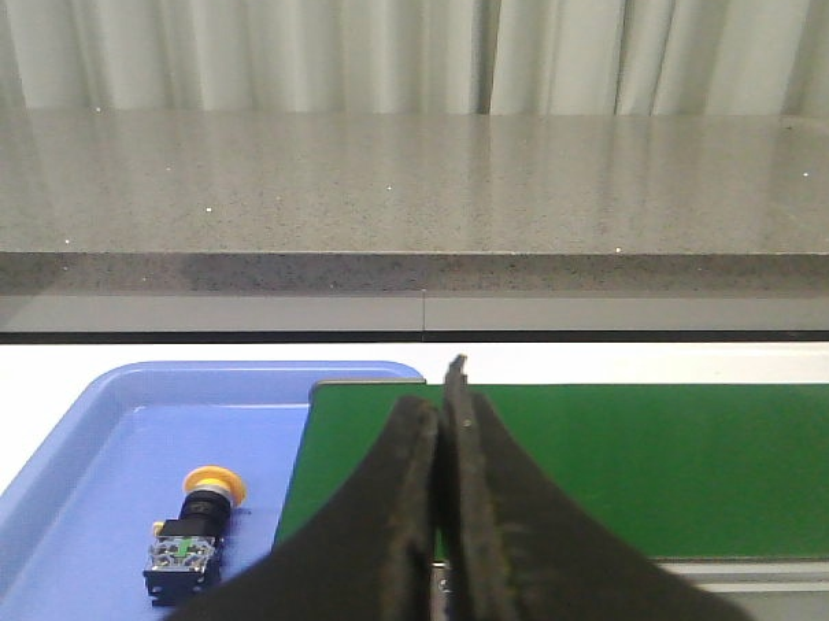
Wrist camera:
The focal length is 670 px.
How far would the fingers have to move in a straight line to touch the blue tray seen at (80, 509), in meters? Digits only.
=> 0.410
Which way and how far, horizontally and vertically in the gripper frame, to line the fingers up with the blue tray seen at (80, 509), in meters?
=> 0.226 left, 0.215 down
